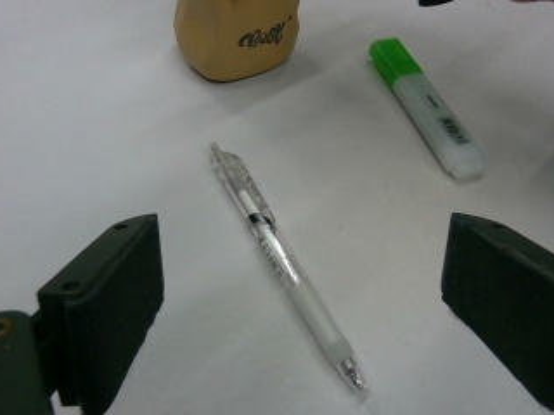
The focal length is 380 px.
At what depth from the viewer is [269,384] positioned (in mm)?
157

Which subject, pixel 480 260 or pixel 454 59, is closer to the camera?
pixel 480 260

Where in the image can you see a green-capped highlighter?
(428, 108)

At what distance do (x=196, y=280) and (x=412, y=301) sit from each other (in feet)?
0.349

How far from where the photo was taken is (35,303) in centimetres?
16.3

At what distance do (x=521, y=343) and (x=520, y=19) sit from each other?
0.385m

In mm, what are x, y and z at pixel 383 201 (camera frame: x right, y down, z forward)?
(61, -3, 217)

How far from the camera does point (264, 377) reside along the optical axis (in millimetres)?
159

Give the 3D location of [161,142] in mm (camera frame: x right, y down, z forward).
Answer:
(-68, -38, 219)

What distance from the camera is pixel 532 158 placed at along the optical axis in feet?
0.831

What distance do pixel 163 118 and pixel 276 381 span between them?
163 mm

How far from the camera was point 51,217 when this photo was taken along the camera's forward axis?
18.5cm

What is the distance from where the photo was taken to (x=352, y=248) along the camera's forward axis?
0.649 ft

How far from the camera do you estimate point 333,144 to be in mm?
236

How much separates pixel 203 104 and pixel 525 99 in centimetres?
24.3

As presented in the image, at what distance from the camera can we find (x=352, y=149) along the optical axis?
0.235 meters

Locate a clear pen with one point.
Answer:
(284, 263)

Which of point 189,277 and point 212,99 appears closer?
point 189,277

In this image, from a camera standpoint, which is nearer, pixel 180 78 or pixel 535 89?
pixel 180 78
